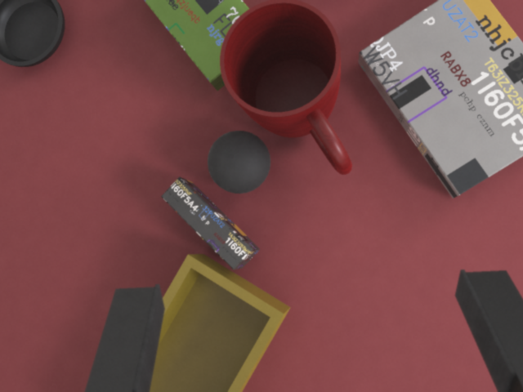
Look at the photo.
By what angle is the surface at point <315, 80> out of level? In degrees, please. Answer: 0
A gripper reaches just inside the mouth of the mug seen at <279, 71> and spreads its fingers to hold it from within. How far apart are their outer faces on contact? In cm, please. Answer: 7
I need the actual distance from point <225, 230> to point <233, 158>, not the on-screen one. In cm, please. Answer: 5
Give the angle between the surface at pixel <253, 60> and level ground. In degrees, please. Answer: 85
